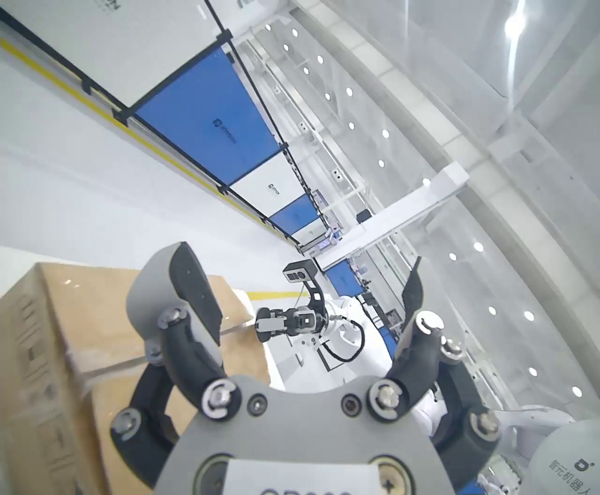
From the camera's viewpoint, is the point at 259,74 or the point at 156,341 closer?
the point at 156,341

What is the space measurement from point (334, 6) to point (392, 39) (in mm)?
1924

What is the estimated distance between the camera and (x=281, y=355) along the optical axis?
2.120 m

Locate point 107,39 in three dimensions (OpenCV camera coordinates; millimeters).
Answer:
(-1367, -1434, 1373)

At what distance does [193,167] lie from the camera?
271.5 centimetres

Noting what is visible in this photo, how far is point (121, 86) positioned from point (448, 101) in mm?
5567

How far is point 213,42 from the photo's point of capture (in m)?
1.700

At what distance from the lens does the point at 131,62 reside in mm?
1562

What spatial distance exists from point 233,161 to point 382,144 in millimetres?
4800

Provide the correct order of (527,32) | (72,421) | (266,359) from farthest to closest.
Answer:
1. (527,32)
2. (266,359)
3. (72,421)

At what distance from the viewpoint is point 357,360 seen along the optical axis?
1.536 feet

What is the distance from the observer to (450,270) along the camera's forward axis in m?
6.344

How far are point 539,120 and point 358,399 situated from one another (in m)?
5.309

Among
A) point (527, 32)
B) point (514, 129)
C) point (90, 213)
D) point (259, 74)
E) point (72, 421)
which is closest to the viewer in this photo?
point (72, 421)

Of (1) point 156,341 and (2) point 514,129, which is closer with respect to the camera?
(1) point 156,341

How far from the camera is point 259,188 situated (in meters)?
3.495

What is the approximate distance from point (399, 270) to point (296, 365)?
5668mm

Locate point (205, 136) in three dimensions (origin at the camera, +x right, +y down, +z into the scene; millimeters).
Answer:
(-1088, -1206, 2375)

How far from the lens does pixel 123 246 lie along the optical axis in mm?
1197

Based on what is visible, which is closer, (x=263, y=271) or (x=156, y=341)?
(x=156, y=341)

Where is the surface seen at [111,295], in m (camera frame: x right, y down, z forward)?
(-0.214, 0.052, 0.237)

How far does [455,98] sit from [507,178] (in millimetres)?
2019

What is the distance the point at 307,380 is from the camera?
7.689 ft
